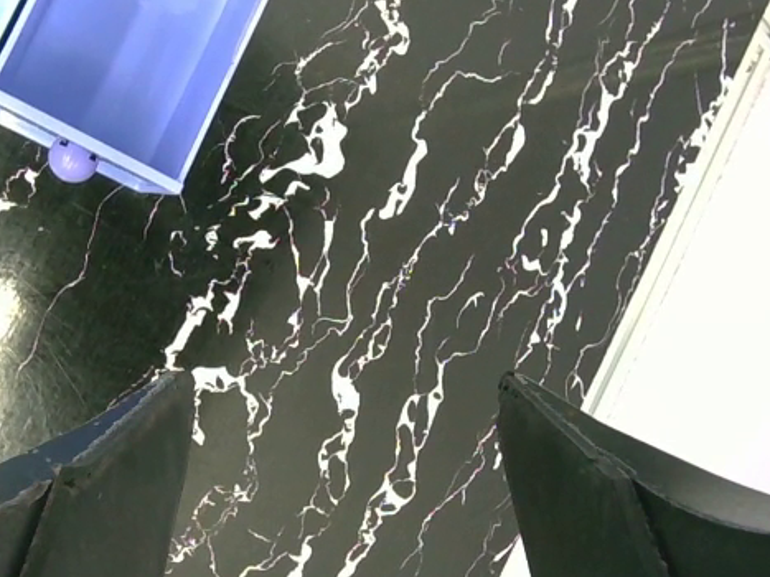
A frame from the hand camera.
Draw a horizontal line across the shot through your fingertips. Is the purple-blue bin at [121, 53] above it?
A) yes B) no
A
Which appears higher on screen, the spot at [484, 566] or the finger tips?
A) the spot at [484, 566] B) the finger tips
B
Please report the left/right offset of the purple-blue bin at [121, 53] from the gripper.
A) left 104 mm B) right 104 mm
A
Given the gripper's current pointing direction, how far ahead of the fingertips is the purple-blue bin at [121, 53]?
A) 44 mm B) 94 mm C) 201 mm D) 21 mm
C
